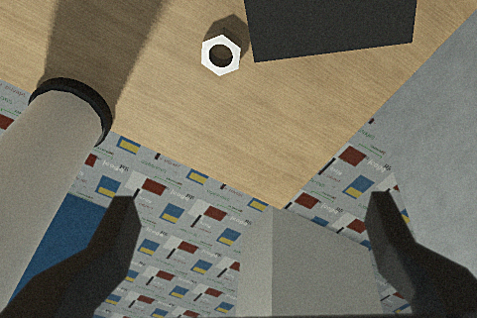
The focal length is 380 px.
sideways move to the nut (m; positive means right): -0.041
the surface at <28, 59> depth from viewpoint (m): 0.415
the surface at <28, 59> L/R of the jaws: left
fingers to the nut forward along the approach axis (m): 0.298
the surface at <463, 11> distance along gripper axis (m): 0.298
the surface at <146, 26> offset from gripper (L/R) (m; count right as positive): -0.112
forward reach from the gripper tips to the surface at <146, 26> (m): 0.311
